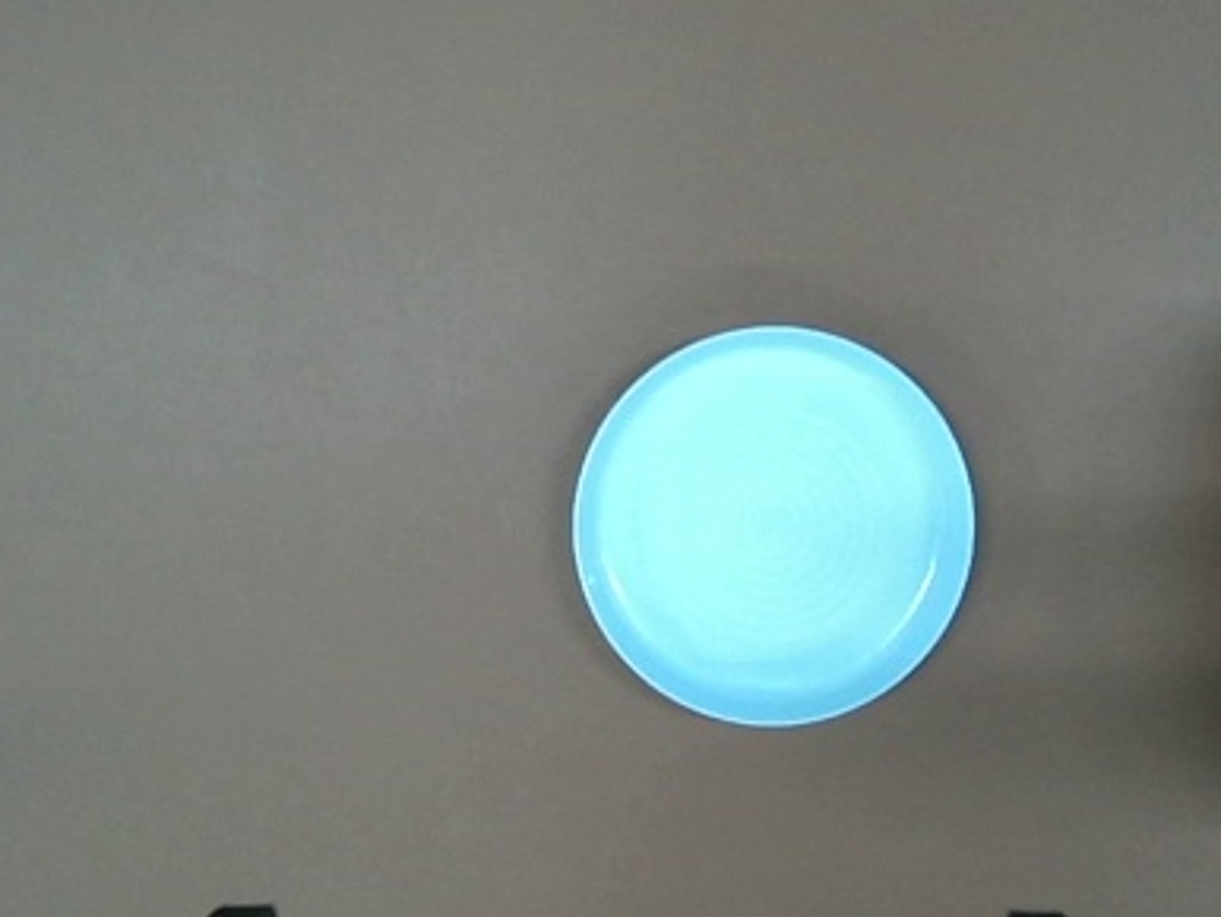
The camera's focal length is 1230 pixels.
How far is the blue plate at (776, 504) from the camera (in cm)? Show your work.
True size ≈ 18.7 cm
Edge pixels: (773, 327), (773, 725)
Size in pixels = 725 − 327 = 398 px
Depth = focal length × true size / size in pixels = 1230 × 18.7 / 398 = 57.8 cm
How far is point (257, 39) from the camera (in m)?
0.56
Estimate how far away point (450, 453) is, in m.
0.58
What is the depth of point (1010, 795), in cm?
60.1
